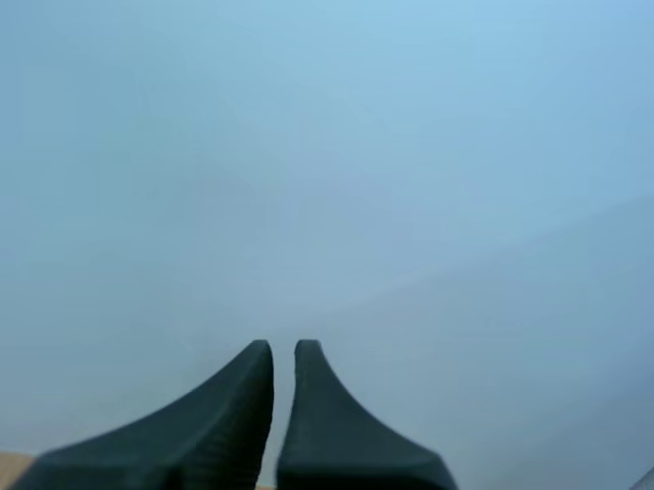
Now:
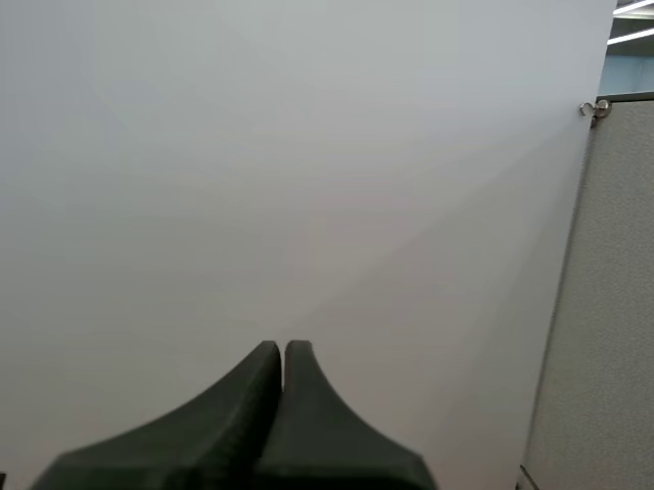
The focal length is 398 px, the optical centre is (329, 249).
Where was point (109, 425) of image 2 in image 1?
[99, 368]
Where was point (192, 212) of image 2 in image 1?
[257, 85]
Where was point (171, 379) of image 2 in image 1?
[185, 333]
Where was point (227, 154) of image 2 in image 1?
out of view
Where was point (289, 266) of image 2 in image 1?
[401, 215]
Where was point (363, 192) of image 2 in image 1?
[580, 109]
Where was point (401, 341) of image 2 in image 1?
[527, 353]
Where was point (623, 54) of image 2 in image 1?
out of view
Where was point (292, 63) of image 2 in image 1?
out of view
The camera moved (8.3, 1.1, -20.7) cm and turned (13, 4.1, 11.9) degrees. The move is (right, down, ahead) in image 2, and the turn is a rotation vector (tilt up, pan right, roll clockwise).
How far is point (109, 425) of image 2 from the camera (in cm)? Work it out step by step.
In image 1: (99, 368)
Lens distortion: small
With the camera's turn undone = (99, 368) rotated by (-13, -4.1, -11.9) degrees = (74, 542)
Parallax in y = 542 − 425 = 117 px
Pixels from centre = 542 − 249 = 293 px
Depth = (focal length × move down − pixels from centre × move ahead) ÷ parallax = (398 × 1.1 − 293 × (-20.7)) ÷ 117 = (437.8 − (-6065.1)) ÷ 117 = 6502.9 ÷ 117 = 55.6 cm
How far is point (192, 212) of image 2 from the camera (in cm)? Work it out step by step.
In image 1: (257, 85)
Lens distortion: small
With the camera's turn undone = (257, 85) rotated by (-13, -4.1, -11.9) degrees = (210, 201)
Parallax in x = 210 − 192 = 18 px
Pixels from centre = 210 − 329 = -119 px
Depth = (focal length × move right − pixels from centre × move ahead) ÷ parallax = (398 × 8.3 − (-119) × (-20.7)) ÷ 18 = (3303.4 − 2463.3) ÷ 18 = 840.1 ÷ 18 = 46.7 cm
